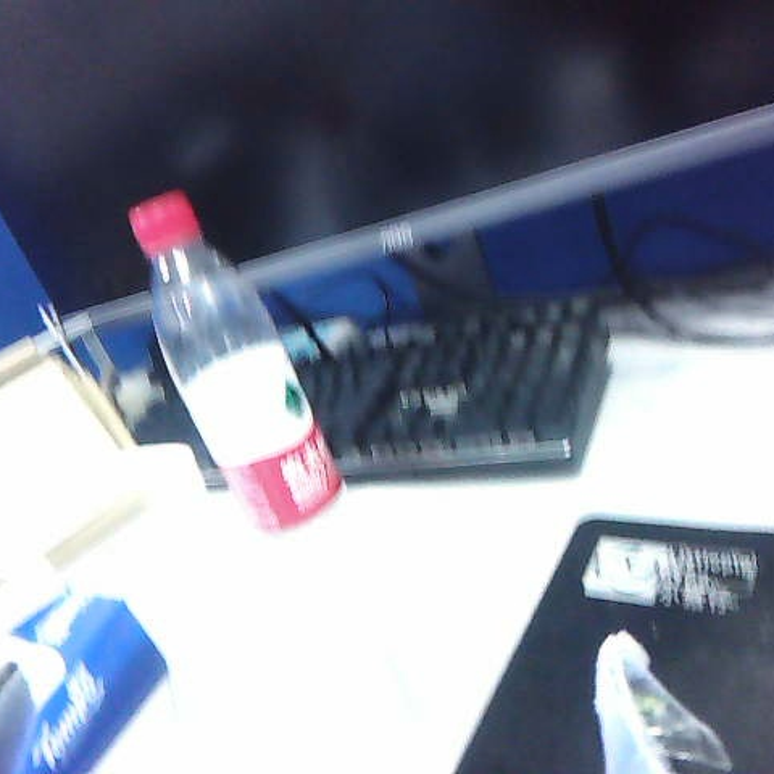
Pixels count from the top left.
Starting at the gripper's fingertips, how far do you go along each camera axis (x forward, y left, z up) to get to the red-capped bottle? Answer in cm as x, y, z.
29.3, 7.1, 4.5
